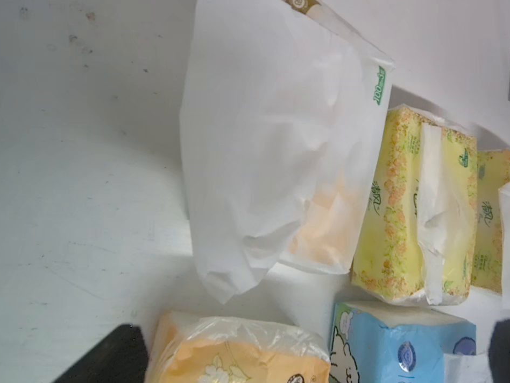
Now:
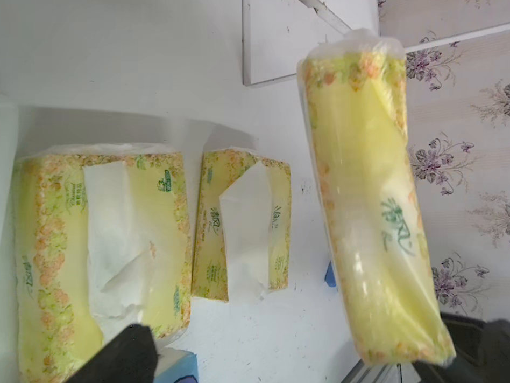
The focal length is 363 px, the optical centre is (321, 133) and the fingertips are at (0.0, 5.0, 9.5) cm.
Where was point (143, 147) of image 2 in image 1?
[450, 124]
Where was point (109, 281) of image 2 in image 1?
[427, 221]
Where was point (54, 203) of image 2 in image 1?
[403, 144]
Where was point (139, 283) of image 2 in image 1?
[443, 234]
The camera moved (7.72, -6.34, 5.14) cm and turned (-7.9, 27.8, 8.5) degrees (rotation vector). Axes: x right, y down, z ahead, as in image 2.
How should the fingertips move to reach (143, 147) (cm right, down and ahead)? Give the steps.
Match in image 1: (450, 124)
Lens distortion: small
With the camera's turn undone = (450, 124) rotated by (7.9, -27.8, -8.5) degrees = (263, 69)
Parallax in x = 263 - 143 = 120 px
Pixels from centre = 263 - 321 = -58 px
Depth = (focal length * move right - pixels from centre * move ahead) / parallax = (363 * 7.72 - (-58) * 5.14) / 120 = (2802.36 - (-298.12)) / 120 = 3100.48 / 120 = 25.8 cm
Right of the camera = (x - centre x) * depth / focal length = (143 - 321) * 25.8 / 363 = -12.7 cm
Down from the camera = (y - centre y) * depth / focal length = (147 - 133) * 25.8 / 363 = 1.0 cm
Offset = (right, down, depth) - fingertips = (-12.7, 1.0, 25.8) - (0.0, 5.0, 9.5) = (-12.7, -4.0, 16.3) cm
Between the fingers? no
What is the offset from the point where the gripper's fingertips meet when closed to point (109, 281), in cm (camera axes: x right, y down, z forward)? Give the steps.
Match in image 1: (427, 221)
Lens distortion: small
With the camera's turn undone = (427, 221) rotated by (7.9, -27.8, -8.5) degrees = (255, 164)
Parallax in x = 255 - 109 = 146 px
Pixels from centre = 255 - 321 = -66 px
Depth = (focal length * move right - pixels from centre * move ahead) / parallax = (363 * 7.72 - (-66) * 5.14) / 146 = (2802.36 - (-339.24)) / 146 = 3141.6 / 146 = 21.5 cm
Right of the camera ≈ -12.6 cm
Down from the camera ≈ 8.2 cm
Offset = (right, down, depth) - fingertips = (-12.6, 8.2, 21.5) - (0.0, 5.0, 9.5) = (-12.6, 3.2, 12.0) cm
Between the fingers? no
